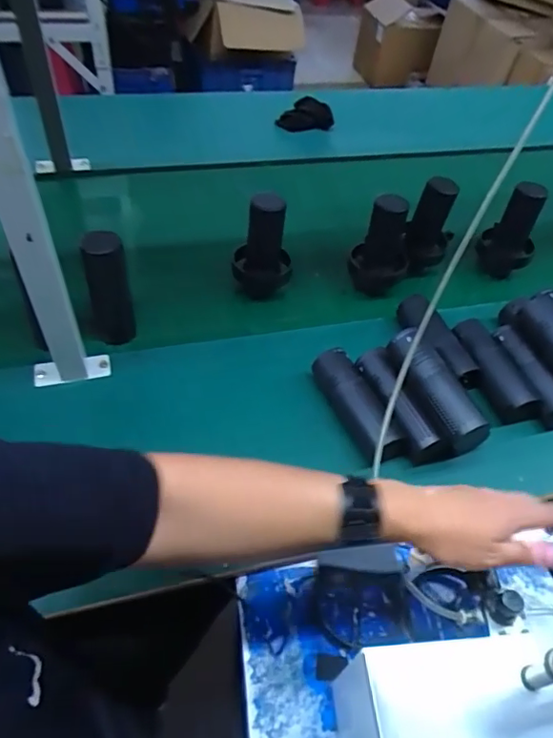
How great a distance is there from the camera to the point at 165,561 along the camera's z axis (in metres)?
0.431

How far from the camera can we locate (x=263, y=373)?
2.634 feet

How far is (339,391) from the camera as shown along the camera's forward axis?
71.9 cm

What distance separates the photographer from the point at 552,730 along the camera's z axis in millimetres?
404

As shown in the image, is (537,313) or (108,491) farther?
(537,313)

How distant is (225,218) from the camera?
127.7 centimetres

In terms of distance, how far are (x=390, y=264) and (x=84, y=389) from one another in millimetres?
520

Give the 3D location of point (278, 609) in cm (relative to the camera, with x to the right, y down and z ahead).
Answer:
(0.3, 26.7, 59.0)

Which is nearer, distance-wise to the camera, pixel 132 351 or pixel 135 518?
pixel 135 518

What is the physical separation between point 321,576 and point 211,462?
0.128 m

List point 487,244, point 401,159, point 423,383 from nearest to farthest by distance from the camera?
point 423,383 → point 487,244 → point 401,159

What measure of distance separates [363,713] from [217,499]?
0.284 meters

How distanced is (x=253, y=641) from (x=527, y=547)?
298 millimetres

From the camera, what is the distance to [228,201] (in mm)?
1214

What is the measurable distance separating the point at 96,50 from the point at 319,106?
878 millimetres

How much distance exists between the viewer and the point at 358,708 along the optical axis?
530 millimetres

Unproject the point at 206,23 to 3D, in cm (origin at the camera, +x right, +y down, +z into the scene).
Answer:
(-32.9, -162.4, 249.8)

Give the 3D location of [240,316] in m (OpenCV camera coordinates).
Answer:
(-0.059, -0.087, 0.879)

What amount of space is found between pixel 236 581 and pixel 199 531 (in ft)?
0.648

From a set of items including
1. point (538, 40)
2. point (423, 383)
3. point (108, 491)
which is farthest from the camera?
point (538, 40)

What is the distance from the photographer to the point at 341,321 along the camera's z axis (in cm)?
87.6

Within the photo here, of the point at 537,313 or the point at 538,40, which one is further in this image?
the point at 538,40

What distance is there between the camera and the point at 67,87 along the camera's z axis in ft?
5.646
